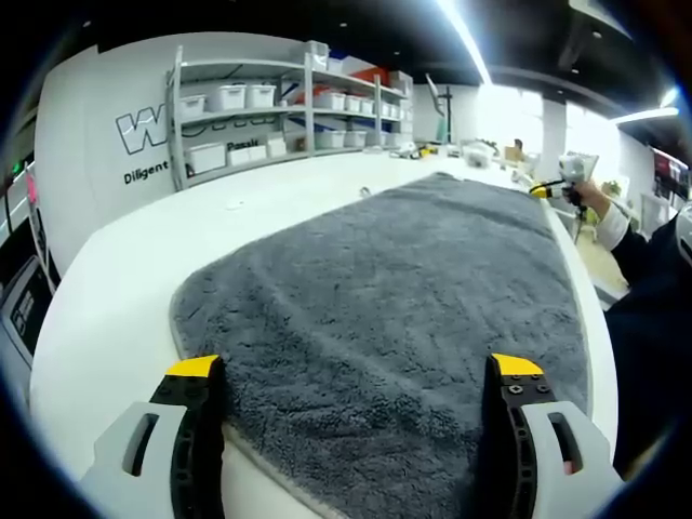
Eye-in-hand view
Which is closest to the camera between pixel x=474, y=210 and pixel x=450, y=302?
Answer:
pixel x=450, y=302
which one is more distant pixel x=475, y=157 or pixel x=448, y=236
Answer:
pixel x=475, y=157
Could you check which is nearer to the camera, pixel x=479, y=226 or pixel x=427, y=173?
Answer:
pixel x=479, y=226
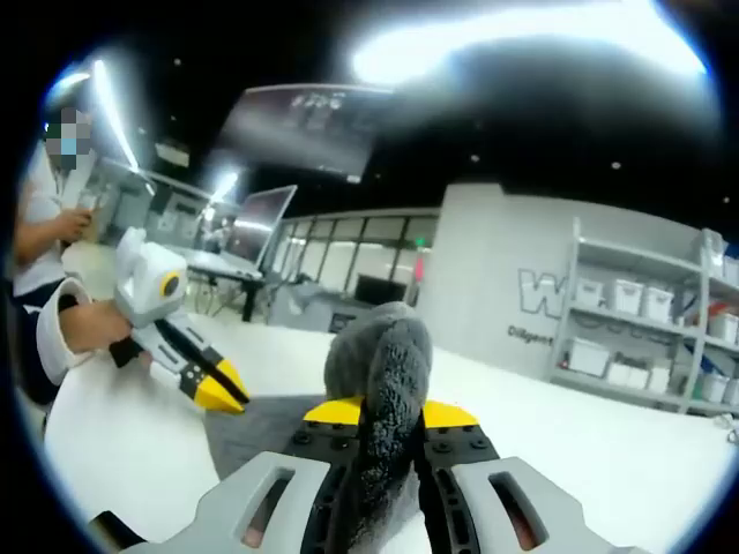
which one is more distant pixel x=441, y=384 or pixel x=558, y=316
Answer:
pixel x=558, y=316
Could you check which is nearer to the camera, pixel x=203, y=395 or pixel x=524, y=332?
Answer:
pixel x=203, y=395
